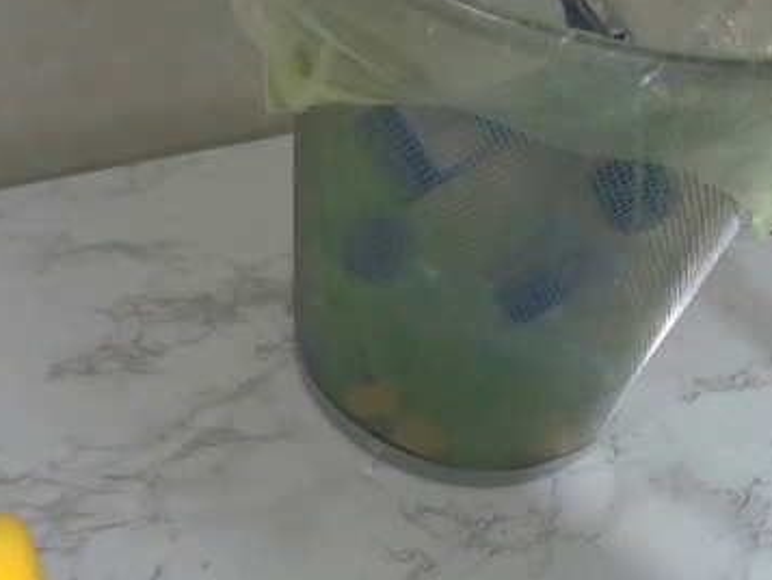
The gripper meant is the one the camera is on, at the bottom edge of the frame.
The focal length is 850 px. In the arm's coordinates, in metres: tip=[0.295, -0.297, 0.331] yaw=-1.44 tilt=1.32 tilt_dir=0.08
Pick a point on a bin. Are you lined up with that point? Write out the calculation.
Bin: pixel (507, 306)
Going straight down, the gripper lands: below the image
Offset right in the image ≈ 0.060 m
Offset up in the image ≈ 0.220 m
Image right, in the arm's axes = (cos(yaw), sin(yaw)) = (cos(-1.44), sin(-1.44)) = (0.130, -0.991)
Image up, in the arm's axes = (-sin(yaw), cos(yaw)) = (0.991, 0.130)
Move = offset right · image right + offset up · image up = 0.060 · (0.130, -0.991) + 0.220 · (0.991, 0.130) = (0.226, -0.031) m
Goal = tip + move = (0.295, -0.297) + (0.226, -0.031) = (0.521, -0.328) m
Length of the move = √(0.226² + (-0.031)²) = 0.228 m
Lined up (within 0.02 m)? 0.228 ≥ 0.02, so no
